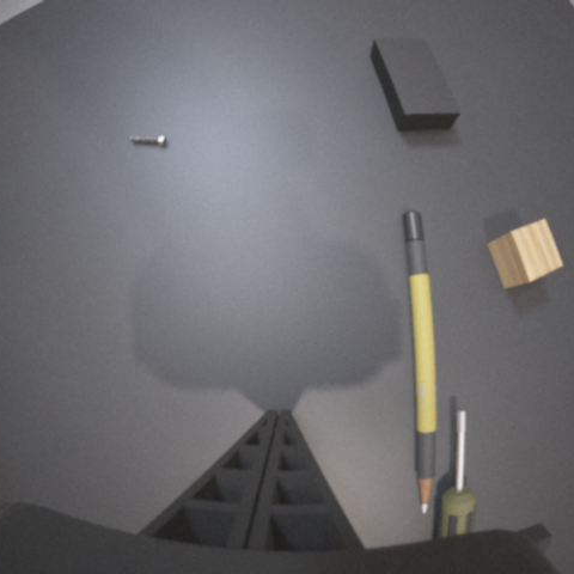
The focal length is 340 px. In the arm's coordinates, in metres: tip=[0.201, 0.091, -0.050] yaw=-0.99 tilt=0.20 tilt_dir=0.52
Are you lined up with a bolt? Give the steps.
Bolt: at (150, 140)
Going straight down, the gripper lands at: (280, 414)
Offset right in the picture ≈ -0.071 m
Offset up in the picture ≈ 0.143 m
Picture right, in the arm's axes = (cos(yaw), sin(yaw)) = (cos(-0.99), sin(-0.99)) = (0.549, -0.836)
Picture up, in the arm's axes = (-sin(yaw), cos(yaw)) = (0.836, 0.549)
Move = offset right × picture right + offset up × picture up = -0.071 × (0.549, -0.836) + 0.143 × (0.836, 0.549) = (0.081, 0.138) m
Target = tip + move = (0.201, 0.091) + (0.081, 0.138) = (0.282, 0.229) m
Distance to move = √(0.081² + 0.138²) = 0.160 m
Lined up (within 0.02 m)? 0.160 ≥ 0.02, so no
